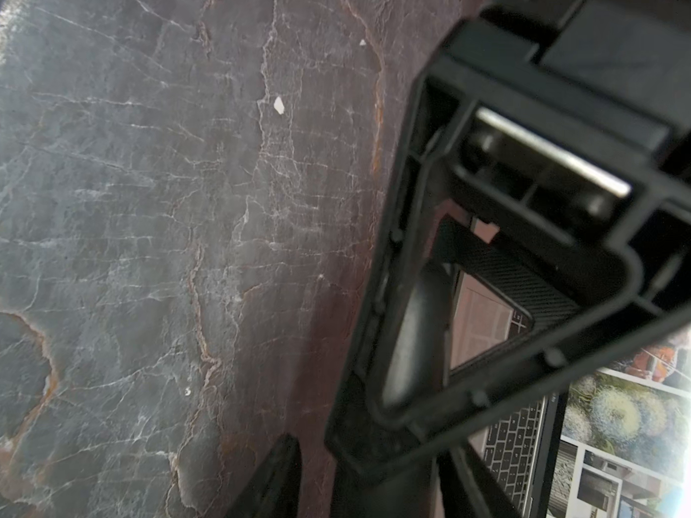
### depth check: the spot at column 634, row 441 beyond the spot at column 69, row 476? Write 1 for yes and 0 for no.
1

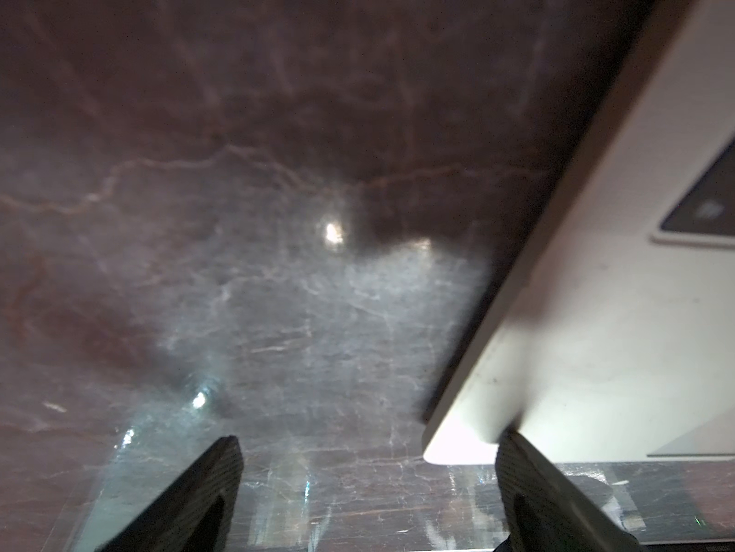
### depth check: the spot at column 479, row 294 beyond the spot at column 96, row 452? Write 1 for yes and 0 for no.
0

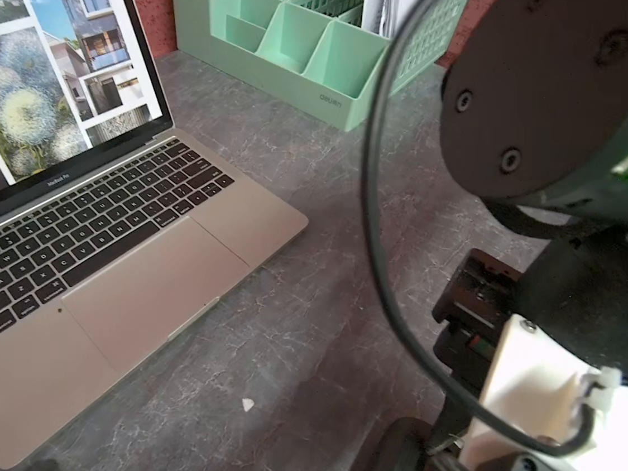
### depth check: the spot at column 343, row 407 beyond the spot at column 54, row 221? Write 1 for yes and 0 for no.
0

